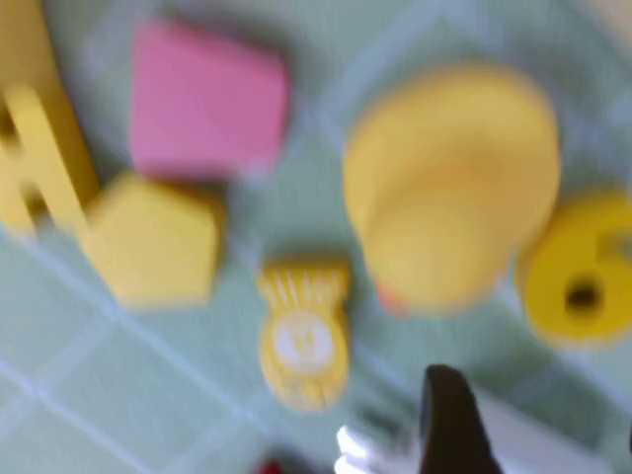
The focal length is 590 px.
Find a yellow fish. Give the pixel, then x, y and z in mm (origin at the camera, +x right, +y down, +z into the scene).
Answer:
(304, 337), at (-1, 24, 153)

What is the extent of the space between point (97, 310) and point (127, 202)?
0.042 m

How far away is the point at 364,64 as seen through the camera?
0.139 meters

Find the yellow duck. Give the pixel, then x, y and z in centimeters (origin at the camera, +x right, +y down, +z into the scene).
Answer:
[454,189], at (2.8, -1.1, 11.6)

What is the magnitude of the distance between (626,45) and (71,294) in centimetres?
15.3

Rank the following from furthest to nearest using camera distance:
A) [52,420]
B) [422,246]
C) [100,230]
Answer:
[52,420]
[100,230]
[422,246]

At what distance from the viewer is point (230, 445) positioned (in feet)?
0.601

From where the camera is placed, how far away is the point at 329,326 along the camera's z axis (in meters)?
0.152

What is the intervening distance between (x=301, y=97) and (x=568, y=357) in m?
0.100

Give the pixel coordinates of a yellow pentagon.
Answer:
(159, 238)

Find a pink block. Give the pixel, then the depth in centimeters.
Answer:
[208,99], 13.2 centimeters

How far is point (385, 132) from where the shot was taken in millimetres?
130

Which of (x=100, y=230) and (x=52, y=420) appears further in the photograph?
(x=52, y=420)

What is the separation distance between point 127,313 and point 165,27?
78mm

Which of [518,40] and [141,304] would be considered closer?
[518,40]

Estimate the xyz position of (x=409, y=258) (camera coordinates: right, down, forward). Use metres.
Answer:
(0.020, 0.003, 0.116)

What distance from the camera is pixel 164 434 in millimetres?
184

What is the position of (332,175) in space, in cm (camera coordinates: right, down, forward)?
(0.6, -1.8, 14.9)

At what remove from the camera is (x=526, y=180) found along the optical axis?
123 millimetres

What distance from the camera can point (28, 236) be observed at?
0.162 meters

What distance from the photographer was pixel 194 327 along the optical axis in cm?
16.9
